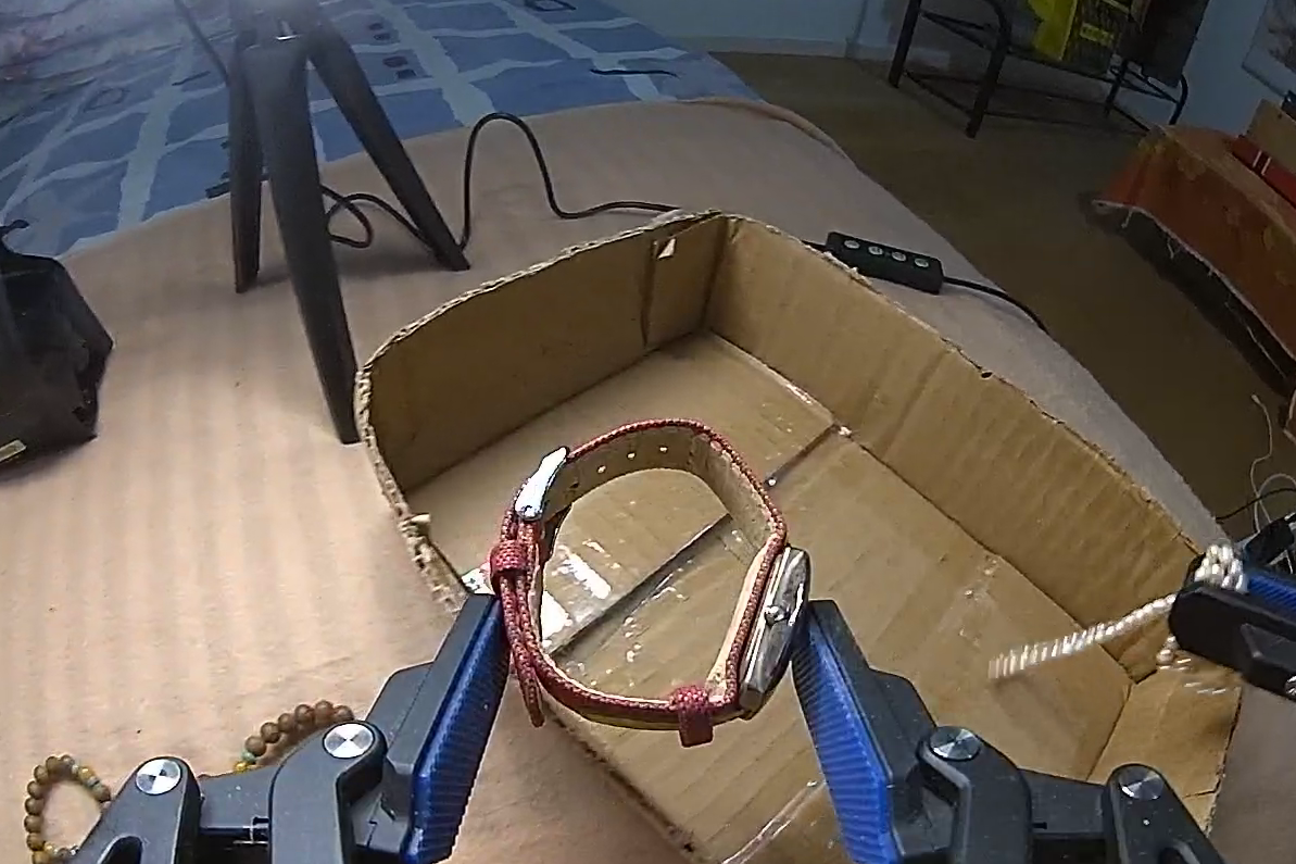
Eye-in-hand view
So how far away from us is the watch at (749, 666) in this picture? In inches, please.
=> 4.0 in.
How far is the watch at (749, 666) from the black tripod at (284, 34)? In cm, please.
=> 23.9 cm.
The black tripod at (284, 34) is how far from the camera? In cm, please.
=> 17.6 cm.
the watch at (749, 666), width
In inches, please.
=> 2.0 in.
